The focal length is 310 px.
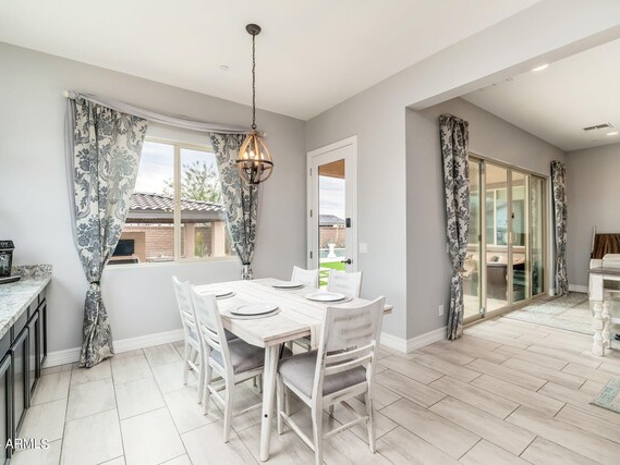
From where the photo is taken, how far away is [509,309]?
4781mm

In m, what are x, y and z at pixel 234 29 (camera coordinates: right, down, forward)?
(-0.62, -1.68, 2.63)

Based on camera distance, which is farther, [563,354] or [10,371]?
[563,354]

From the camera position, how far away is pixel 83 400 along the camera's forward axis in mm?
2423

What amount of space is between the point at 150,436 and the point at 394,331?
2.37 meters

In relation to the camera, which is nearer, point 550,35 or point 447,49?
point 550,35

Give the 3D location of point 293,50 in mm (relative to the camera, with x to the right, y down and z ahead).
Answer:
(-146, -1681, 2910)

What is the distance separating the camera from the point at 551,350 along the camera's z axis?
3.28 metres

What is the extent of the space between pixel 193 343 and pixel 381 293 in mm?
2039

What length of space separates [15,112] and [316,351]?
333 centimetres

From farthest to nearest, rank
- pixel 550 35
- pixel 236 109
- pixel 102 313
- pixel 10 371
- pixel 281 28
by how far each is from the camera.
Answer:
pixel 236 109
pixel 102 313
pixel 281 28
pixel 550 35
pixel 10 371

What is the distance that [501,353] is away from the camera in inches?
126

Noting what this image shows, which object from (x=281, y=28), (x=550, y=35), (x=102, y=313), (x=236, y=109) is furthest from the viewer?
(x=236, y=109)

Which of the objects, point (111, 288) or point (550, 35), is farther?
point (111, 288)

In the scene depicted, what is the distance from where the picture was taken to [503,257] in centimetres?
482

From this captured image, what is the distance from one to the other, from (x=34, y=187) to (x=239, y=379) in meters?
2.63

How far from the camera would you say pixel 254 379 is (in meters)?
2.65

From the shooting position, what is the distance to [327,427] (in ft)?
6.71

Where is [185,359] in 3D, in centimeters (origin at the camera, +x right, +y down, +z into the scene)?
(-102, 105, 261)

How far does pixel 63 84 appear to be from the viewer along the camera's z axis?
304cm

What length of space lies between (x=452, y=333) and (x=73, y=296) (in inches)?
157

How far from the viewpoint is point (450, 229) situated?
139 inches

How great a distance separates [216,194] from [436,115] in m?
2.78
